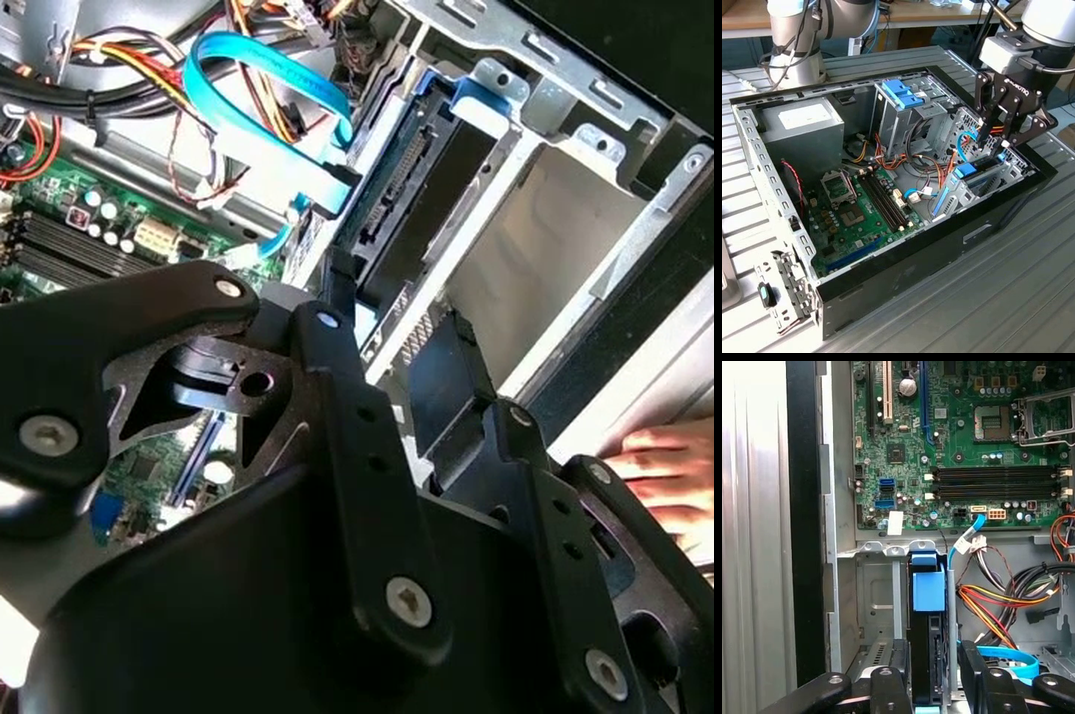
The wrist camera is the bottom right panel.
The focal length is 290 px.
**What's the depth of the disk at x=928, y=604 in this frame? Round it.**
Close to 19 centimeters.

**What's the camera's distance to the motherboard at x=974, y=435? Round it.**
Depth: 32 centimeters.

**Find the depth of the point at x=1051, y=381. Round it.**
31 centimeters.

